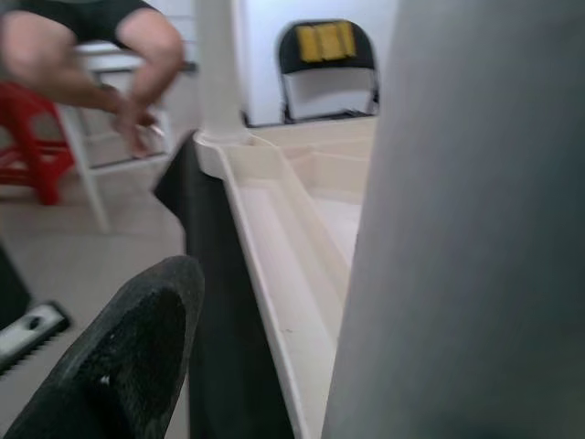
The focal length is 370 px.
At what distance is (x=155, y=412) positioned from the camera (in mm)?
68

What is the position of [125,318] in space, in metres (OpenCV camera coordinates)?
(-0.029, 0.018, 0.064)

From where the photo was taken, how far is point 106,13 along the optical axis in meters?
0.899

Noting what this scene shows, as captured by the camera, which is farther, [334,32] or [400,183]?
[334,32]

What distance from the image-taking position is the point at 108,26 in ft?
2.969

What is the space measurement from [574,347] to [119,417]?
69 mm

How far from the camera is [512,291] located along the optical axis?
4.7cm

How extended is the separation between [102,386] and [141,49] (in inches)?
40.25

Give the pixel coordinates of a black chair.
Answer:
[327,55]

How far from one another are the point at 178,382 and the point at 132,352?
0.065ft

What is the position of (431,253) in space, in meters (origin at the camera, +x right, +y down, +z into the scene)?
(0.019, 0.005, 0.050)

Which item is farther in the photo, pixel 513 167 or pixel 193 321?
pixel 193 321

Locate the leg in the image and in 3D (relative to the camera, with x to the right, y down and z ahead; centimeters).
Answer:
(476,220), at (2.3, 0.1, 4.6)

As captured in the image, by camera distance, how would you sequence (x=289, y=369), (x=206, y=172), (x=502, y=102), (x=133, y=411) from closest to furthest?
(x=502, y=102) < (x=133, y=411) < (x=289, y=369) < (x=206, y=172)

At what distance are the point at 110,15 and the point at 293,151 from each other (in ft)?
2.728

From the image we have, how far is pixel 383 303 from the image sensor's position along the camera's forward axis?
2.32 inches

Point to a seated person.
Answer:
[91, 45]

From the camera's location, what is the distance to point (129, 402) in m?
0.062

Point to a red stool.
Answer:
[22,124]

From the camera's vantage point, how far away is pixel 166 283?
0.074 meters

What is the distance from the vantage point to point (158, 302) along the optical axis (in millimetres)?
70
